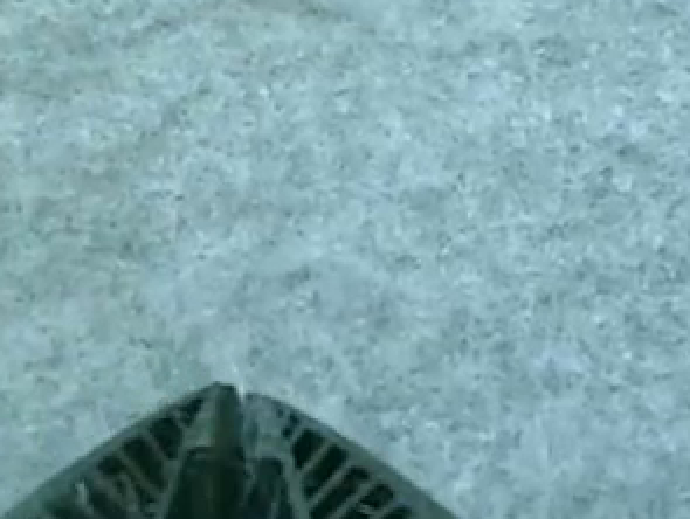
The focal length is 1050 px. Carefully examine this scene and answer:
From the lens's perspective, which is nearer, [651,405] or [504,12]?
[651,405]

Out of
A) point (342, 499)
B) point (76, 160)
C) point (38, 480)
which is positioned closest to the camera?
point (342, 499)

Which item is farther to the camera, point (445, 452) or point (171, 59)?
point (171, 59)

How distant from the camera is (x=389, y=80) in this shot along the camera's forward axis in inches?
7.44

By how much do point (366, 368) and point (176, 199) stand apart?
0.04 metres

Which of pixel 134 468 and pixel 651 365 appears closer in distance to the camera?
pixel 134 468

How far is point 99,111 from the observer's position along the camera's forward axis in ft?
0.61

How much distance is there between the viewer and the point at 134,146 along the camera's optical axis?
7.26 inches

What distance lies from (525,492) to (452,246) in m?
0.04

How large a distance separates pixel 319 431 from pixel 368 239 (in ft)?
0.20

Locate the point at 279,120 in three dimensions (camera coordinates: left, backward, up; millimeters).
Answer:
(12, -186, 25)

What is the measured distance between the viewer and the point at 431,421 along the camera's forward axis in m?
0.17

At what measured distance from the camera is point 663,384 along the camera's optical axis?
168 millimetres

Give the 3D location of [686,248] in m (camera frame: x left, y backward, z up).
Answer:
(-0.056, -0.176, 0.002)

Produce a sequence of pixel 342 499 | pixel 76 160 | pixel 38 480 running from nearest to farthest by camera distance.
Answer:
pixel 342 499 → pixel 38 480 → pixel 76 160

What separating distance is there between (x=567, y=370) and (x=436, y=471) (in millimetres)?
26

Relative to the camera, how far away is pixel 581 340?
0.17 metres

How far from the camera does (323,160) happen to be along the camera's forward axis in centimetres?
18.3

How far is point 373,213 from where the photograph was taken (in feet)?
0.59

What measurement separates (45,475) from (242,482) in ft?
0.19

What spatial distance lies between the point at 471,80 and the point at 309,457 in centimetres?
9.2

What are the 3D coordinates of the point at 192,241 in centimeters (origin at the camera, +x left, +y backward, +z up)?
(2.6, -17.8, 0.3)

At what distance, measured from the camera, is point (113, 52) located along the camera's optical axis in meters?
0.19
